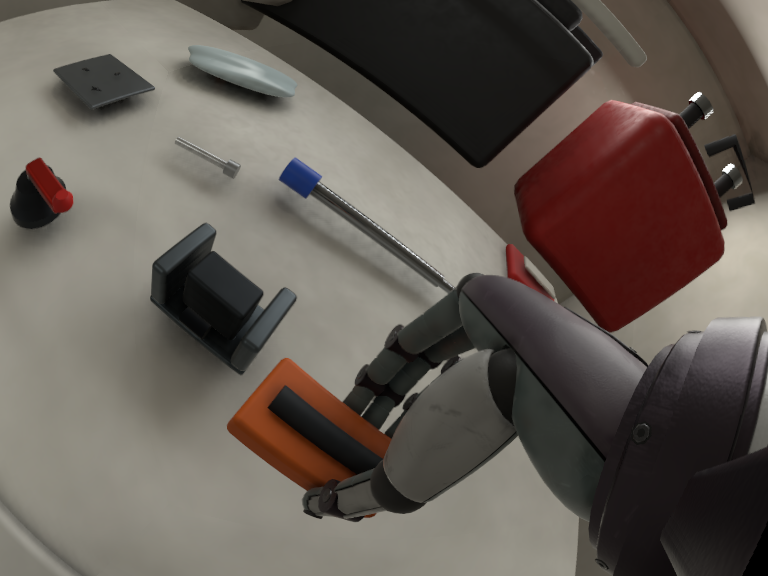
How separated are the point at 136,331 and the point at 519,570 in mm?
586

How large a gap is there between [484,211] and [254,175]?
92.02 inches

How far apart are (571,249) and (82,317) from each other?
129.8 cm

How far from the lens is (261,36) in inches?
77.96

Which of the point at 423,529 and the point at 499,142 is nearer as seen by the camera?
the point at 423,529

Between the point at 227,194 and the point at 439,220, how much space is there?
49.2 centimetres

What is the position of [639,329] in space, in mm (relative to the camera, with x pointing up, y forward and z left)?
(-302, 1790, -1859)

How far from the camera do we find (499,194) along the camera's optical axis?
2.363 m

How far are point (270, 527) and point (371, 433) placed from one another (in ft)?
0.541

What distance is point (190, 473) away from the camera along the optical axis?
0.660 feet

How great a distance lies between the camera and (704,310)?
1.335 meters

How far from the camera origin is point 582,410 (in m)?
0.052

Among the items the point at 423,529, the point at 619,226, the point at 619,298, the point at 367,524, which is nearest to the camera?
the point at 367,524

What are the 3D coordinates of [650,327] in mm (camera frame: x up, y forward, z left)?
(-281, 1706, -1897)

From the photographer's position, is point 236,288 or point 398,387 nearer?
point 398,387

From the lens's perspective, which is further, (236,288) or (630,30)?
(630,30)

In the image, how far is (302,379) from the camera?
16.2 cm

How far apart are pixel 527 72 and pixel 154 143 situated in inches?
47.60

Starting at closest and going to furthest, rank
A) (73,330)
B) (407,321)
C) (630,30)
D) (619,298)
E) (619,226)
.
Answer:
(73,330) → (407,321) → (619,226) → (619,298) → (630,30)

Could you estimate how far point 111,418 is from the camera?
181 mm

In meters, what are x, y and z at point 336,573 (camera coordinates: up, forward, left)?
(-0.270, 0.214, 0.045)

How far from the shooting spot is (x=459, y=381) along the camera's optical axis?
82mm

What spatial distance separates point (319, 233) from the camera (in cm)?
46.0
